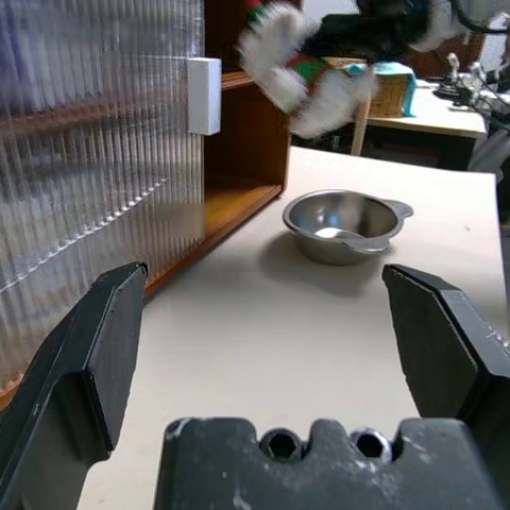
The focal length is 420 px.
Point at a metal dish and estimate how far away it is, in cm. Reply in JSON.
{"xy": [341, 227], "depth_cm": 49.2}
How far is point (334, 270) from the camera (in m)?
0.412
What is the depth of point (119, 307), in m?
0.085
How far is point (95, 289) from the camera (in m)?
0.087
